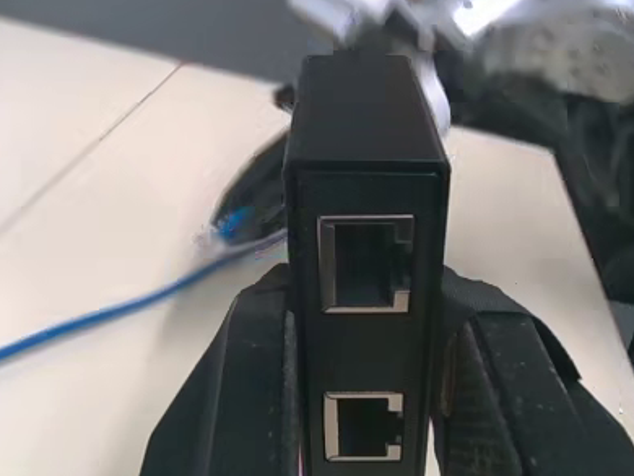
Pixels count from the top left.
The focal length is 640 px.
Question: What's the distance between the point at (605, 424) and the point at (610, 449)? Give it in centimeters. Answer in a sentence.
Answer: It's about 0.3 cm.

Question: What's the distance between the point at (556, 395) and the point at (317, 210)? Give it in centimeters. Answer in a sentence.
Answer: It's about 3.4 cm.

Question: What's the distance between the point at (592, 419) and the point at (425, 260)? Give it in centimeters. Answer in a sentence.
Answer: It's about 2.7 cm.

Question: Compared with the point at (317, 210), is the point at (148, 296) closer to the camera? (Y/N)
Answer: N

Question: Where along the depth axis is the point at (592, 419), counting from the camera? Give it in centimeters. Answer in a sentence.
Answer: I'd say 6.3 cm.

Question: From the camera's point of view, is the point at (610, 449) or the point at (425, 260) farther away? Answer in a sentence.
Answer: The point at (425, 260) is the more distant one.

